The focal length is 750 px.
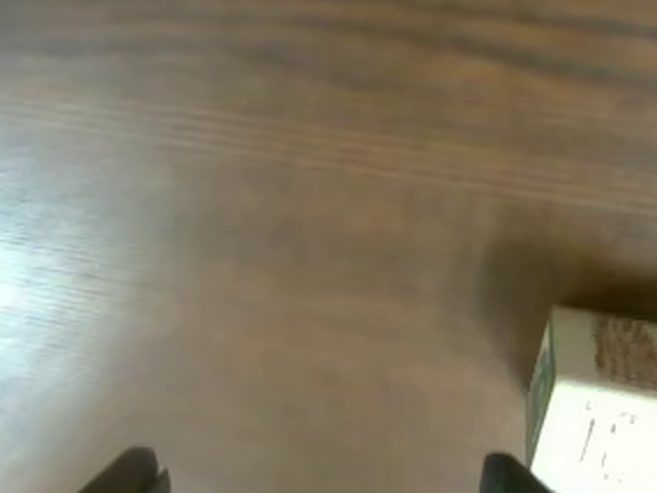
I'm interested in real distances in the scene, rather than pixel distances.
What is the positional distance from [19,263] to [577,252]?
0.147m

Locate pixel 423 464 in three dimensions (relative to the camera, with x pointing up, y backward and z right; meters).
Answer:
(-0.059, -0.206, 0.026)

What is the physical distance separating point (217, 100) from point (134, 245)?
0.157 feet

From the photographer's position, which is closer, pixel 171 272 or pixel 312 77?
pixel 312 77

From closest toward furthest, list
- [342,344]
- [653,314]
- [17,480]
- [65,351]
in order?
[653,314], [342,344], [65,351], [17,480]

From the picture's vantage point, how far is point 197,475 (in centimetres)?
22.7

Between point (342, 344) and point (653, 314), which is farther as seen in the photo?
point (342, 344)

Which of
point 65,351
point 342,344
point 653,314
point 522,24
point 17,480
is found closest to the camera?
point 522,24

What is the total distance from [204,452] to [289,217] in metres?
0.084

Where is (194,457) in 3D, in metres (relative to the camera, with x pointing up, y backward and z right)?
(-0.062, -0.224, -0.040)

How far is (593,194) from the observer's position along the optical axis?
0.534ft

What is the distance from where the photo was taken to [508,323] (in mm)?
181

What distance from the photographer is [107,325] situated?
0.209 metres

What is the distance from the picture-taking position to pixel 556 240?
169mm

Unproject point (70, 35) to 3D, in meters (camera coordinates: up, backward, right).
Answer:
(0.050, -0.173, -0.061)

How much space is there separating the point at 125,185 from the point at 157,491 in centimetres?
10.7

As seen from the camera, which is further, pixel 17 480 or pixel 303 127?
pixel 17 480

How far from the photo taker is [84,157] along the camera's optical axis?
0.611ft

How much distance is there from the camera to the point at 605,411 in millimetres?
152

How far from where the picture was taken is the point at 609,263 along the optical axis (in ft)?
0.554

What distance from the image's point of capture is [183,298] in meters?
0.199

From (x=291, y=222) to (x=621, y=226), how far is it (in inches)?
2.95
